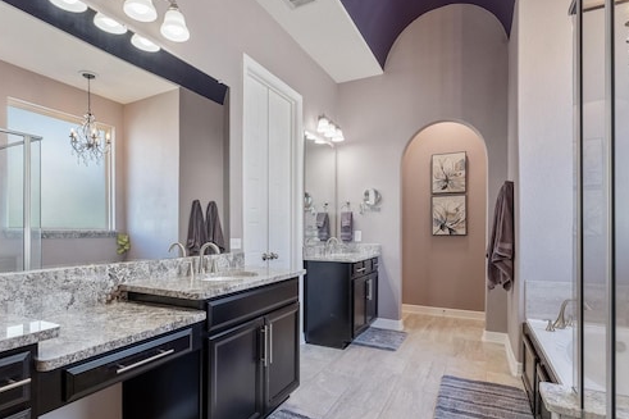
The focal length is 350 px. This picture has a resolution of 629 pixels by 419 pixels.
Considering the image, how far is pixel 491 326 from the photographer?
12.1 feet

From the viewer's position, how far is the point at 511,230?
3.11 metres

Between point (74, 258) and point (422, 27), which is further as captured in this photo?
point (422, 27)

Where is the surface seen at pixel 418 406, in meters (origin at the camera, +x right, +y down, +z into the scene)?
(0.70, 1.33, 2.32)

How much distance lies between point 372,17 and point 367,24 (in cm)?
10

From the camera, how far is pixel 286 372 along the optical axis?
2304 millimetres

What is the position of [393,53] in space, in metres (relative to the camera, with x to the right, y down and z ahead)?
(0.95, -1.86, 4.33)

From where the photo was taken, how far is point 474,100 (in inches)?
152

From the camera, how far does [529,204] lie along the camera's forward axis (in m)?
2.80

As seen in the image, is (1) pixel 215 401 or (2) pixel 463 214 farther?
(2) pixel 463 214

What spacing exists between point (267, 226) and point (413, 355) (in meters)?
1.83

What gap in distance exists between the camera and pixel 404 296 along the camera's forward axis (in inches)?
197

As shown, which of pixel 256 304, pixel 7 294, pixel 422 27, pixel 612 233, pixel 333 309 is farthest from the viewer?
pixel 422 27

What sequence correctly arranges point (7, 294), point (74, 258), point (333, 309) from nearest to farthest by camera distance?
point (7, 294), point (74, 258), point (333, 309)

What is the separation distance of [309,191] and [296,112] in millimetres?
846

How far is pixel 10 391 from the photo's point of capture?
0.97 metres

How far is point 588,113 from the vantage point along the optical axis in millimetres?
1416

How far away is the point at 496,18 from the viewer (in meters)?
3.80

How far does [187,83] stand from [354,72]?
257 cm

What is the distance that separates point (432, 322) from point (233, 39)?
385 centimetres

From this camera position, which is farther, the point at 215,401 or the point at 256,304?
the point at 256,304

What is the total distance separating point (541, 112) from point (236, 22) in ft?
8.06

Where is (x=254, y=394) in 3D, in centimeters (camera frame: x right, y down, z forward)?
(-35, 107, 199)
